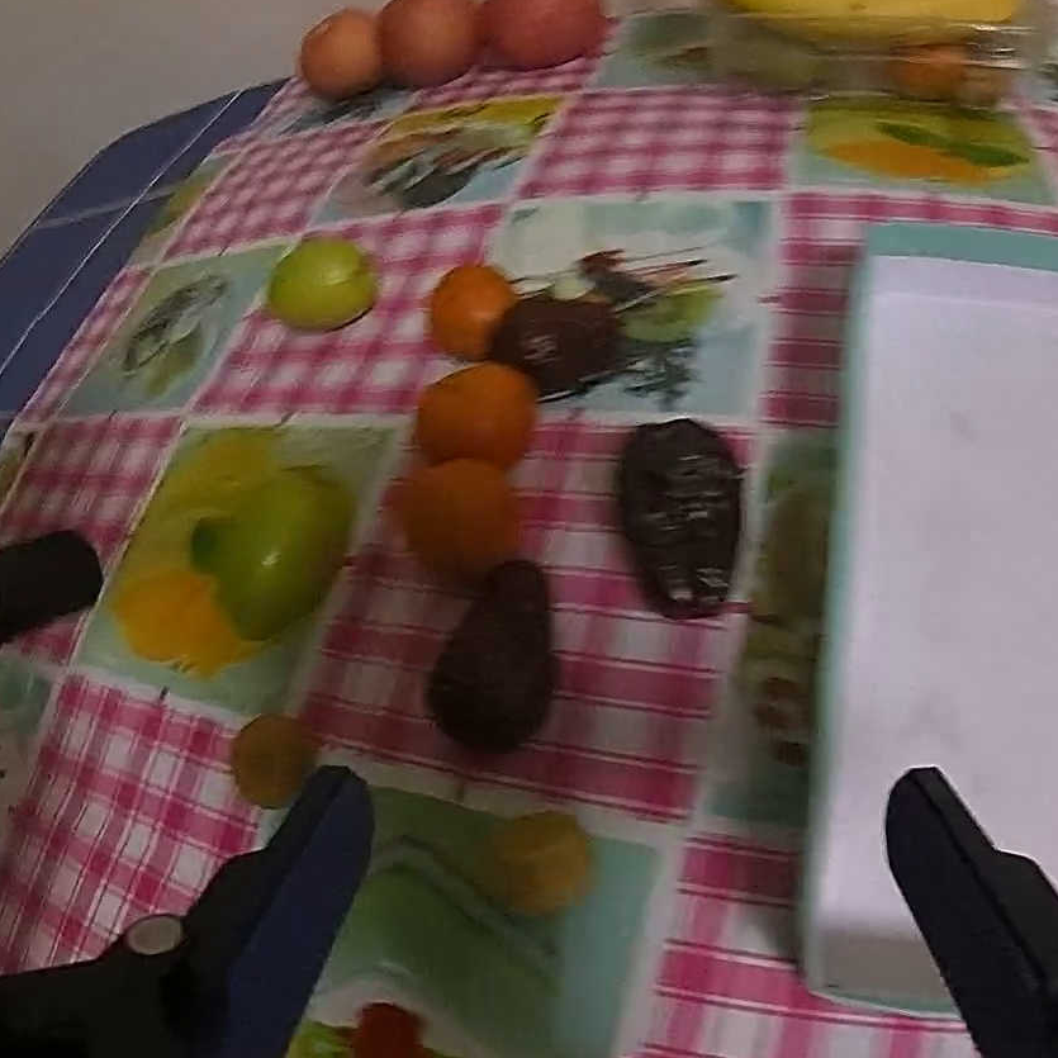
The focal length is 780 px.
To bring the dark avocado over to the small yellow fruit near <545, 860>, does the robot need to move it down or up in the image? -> down
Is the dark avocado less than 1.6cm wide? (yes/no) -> no
